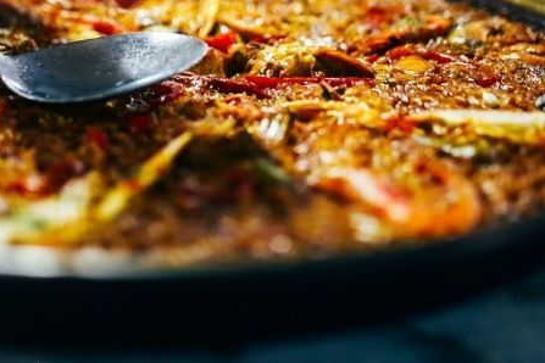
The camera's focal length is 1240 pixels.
What's the camera depth reading for the red pepper strip at 304,81? Use a full sentence.
The red pepper strip at 304,81 has a depth from the camera of 585mm.
Check whether the distance from the camera to the spot at 316,118 is below 1000mm. (Y/N)
Y
Please report the distance between the lens and the spot at 510,4. Use a full sentence.
The camera depth at the spot at 510,4 is 693mm.
The spot at 143,186 — depth? Use a full sentence.
The spot at 143,186 lies at roughly 481mm from the camera.
I'd like the distance from the camera to the spot at 483,133. Use a full sentence.
Looking through the camera, the spot at 483,133 is about 522mm away.
The red pepper strip at 304,81 is how far from the spot at 483,133? Use a full sentence.
A straight line from the spot at 483,133 to the red pepper strip at 304,81 would be 98mm long.
